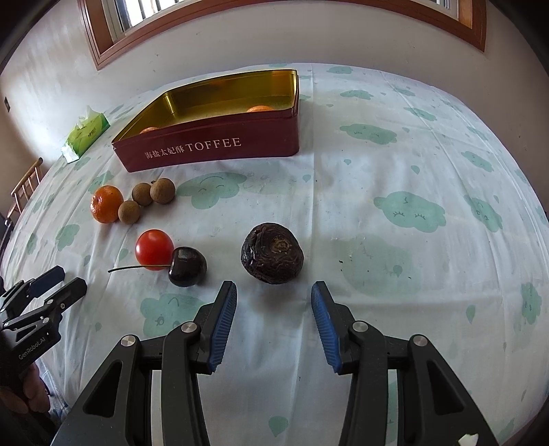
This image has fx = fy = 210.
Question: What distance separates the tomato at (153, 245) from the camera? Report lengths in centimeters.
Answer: Around 13.1 centimeters.

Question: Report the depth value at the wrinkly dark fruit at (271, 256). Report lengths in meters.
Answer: Around 0.117 meters.

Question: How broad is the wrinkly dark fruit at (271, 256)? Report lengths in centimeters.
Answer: Around 3.7 centimeters.

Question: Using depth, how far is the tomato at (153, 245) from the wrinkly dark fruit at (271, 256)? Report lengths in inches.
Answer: Around 3.3 inches.

